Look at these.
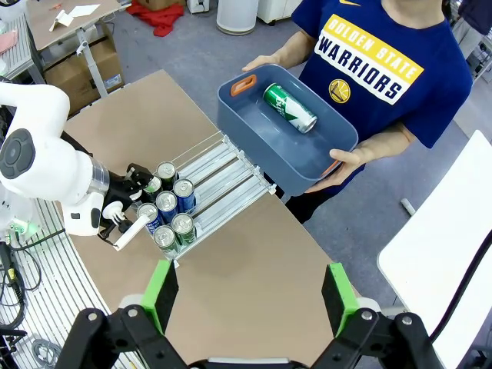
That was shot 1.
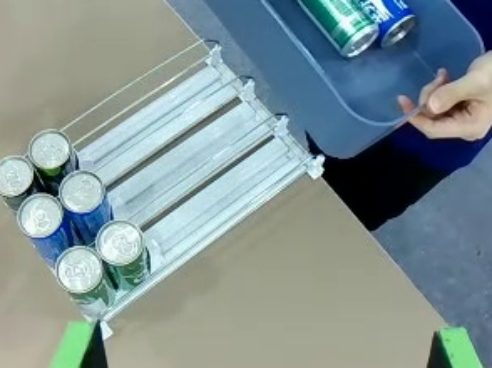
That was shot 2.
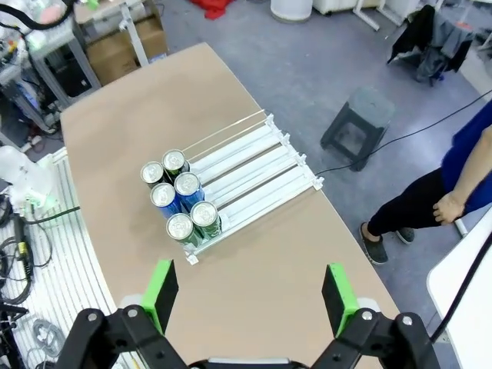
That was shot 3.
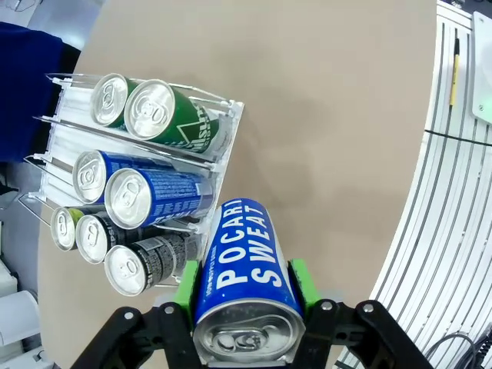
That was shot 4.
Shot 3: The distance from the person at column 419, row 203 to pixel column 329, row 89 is 52 inches.
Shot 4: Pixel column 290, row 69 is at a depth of 12 inches.
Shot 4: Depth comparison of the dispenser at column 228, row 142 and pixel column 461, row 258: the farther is pixel column 461, row 258.
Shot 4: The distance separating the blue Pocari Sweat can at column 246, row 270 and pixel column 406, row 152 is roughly 10 inches.
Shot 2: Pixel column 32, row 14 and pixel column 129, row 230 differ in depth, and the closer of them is pixel column 129, row 230.
